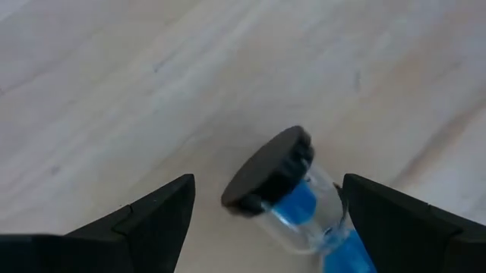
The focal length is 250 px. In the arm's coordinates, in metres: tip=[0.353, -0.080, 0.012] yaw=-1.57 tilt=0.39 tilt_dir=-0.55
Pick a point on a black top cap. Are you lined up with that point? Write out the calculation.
Black top cap: pixel (272, 171)
Spot straight below the gripper: (267, 182)
Offset right in the image ≈ -0.004 m
Offset up in the image ≈ 0.008 m
Image right, in the arm's axes = (cos(yaw), sin(yaw)) = (cos(-1.57), sin(-1.57)) = (0.001, -1.000)
Image up, in the arm's axes = (-sin(yaw), cos(yaw)) = (1.000, 0.001)
Move = offset right × image right + offset up × image up = -0.004 × (0.001, -1.000) + 0.008 × (1.000, 0.001) = (0.008, 0.004) m
Target = tip + move = (0.353, -0.080) + (0.008, 0.004) = (0.361, -0.076) m
Length of the move = √(0.008² + 0.004²) = 0.009 m
Lined up (within 0.02 m)? 0.009 < 0.02, so yes
